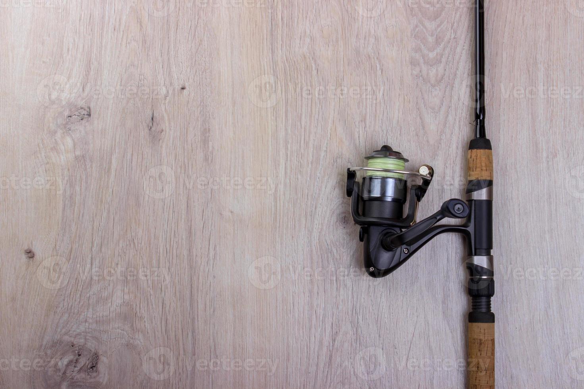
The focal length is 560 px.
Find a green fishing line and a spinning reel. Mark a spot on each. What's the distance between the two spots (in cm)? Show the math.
Green fishing line: at (386, 166), depth: about 54.4 cm
Spinning reel: at (389, 212), depth: about 54.4 cm
Offset in the image plane: about 4.5 cm
Depth offset = 54.4 - 54.4 = 0.0 cm
Distance = sqrt(offset in the image plane^2 + depth offset^2) = sqrt(4.5^2 + 0.0^2) = 4.5 cm
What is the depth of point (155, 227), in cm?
58.8
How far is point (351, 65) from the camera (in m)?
0.60
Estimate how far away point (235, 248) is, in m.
0.59
